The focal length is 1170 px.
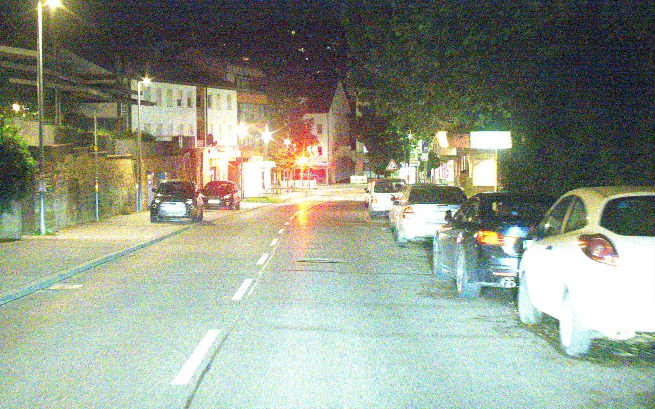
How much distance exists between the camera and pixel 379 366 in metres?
9.83

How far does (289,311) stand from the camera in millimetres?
13802

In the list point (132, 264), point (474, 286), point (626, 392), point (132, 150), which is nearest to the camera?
point (626, 392)

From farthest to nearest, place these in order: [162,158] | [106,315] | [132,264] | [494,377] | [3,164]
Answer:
1. [162,158]
2. [3,164]
3. [132,264]
4. [106,315]
5. [494,377]

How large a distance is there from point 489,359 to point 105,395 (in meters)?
3.55

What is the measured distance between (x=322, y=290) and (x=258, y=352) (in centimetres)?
613

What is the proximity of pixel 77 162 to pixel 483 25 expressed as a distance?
18.9 m

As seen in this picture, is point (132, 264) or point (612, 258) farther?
point (132, 264)

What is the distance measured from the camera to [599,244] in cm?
1020

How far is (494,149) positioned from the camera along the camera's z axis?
46108mm

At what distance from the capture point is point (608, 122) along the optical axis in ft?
86.5

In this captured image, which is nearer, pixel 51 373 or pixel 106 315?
pixel 51 373

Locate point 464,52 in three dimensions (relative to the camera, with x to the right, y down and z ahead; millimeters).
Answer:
(2852, -3014, 23993)

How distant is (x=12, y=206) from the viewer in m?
27.9

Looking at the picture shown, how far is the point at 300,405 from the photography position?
8.04 m

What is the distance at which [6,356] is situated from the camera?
10.6m

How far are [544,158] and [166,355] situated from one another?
23.1m

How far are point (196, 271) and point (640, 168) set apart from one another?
10120 mm

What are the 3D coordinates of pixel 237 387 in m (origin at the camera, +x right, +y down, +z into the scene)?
(-0.65, 1.38, 8.71)

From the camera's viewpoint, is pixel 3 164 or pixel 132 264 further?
pixel 3 164

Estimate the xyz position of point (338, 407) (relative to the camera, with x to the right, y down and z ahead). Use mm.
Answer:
(93, 1397, 7921)

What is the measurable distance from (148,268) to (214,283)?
12.0 feet

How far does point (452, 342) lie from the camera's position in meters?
11.3
